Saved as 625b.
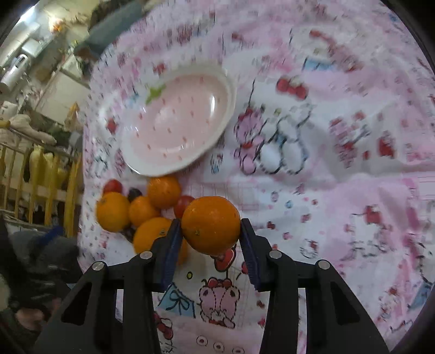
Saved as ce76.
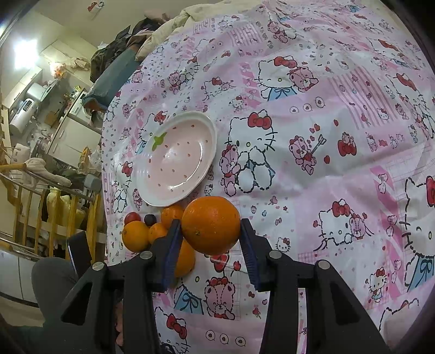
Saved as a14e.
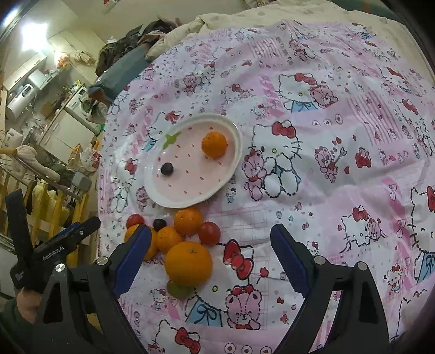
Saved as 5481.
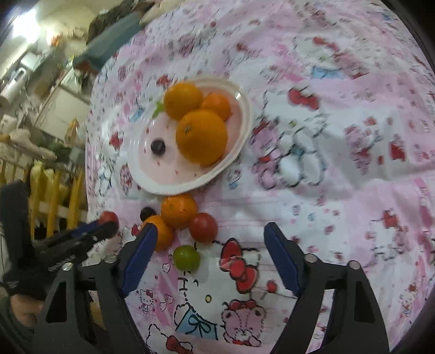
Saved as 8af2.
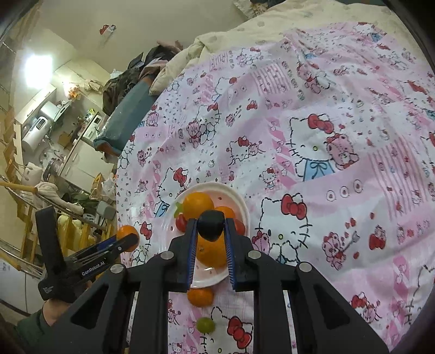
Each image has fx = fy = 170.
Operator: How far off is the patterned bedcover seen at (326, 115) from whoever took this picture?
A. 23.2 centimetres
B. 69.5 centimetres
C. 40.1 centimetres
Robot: A. 23.2 centimetres
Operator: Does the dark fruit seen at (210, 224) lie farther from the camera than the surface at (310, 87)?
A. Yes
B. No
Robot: B. No
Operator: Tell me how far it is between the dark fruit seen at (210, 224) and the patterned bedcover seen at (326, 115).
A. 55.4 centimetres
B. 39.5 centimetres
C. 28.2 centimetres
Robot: C. 28.2 centimetres
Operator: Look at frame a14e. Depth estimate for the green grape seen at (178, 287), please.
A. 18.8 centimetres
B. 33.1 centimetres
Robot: A. 18.8 centimetres
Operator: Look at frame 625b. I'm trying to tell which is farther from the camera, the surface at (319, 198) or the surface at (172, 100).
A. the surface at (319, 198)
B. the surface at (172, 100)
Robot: B. the surface at (172, 100)
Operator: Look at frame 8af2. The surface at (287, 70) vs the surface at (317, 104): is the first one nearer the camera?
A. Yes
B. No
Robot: B. No
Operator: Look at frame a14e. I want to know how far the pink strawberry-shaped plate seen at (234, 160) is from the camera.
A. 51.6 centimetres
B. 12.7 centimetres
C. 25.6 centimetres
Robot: C. 25.6 centimetres
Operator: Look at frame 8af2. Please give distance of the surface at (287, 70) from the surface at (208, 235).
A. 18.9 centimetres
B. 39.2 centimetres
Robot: B. 39.2 centimetres
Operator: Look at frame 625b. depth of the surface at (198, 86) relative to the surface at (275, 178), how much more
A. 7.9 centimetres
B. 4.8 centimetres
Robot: A. 7.9 centimetres
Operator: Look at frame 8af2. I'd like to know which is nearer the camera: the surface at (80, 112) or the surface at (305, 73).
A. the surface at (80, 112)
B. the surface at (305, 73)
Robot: B. the surface at (305, 73)
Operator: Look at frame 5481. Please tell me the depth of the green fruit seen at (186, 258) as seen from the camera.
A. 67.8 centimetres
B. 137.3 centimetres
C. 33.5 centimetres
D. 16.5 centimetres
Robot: D. 16.5 centimetres
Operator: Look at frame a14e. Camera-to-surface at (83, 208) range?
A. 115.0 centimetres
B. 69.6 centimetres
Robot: A. 115.0 centimetres
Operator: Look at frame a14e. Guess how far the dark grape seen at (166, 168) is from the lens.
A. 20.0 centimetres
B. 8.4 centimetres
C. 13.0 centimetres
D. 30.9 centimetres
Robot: D. 30.9 centimetres
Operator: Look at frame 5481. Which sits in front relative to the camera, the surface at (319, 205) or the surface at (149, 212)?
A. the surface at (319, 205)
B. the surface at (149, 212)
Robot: A. the surface at (319, 205)
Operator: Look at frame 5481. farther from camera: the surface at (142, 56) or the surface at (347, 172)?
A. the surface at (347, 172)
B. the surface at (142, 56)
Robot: B. the surface at (142, 56)
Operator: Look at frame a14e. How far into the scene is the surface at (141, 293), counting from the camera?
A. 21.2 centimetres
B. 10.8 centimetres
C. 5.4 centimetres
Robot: A. 21.2 centimetres
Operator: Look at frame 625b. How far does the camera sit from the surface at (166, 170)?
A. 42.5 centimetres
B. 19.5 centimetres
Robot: B. 19.5 centimetres
